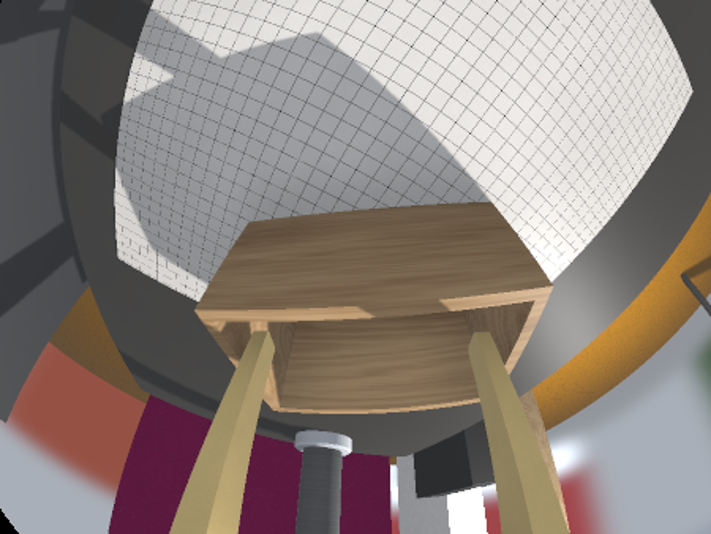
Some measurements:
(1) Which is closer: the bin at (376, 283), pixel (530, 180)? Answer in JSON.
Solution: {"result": "bin at (376, 283)"}
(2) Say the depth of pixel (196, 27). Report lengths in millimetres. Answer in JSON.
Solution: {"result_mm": 79}
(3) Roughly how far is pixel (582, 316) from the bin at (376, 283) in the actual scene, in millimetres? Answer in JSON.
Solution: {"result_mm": 227}
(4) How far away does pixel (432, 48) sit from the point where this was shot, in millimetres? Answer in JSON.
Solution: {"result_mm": 87}
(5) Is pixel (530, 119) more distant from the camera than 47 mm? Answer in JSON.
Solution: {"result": true}
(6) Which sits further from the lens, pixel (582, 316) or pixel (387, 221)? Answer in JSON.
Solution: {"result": "pixel (582, 316)"}
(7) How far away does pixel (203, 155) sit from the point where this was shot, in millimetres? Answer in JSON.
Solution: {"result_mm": 120}
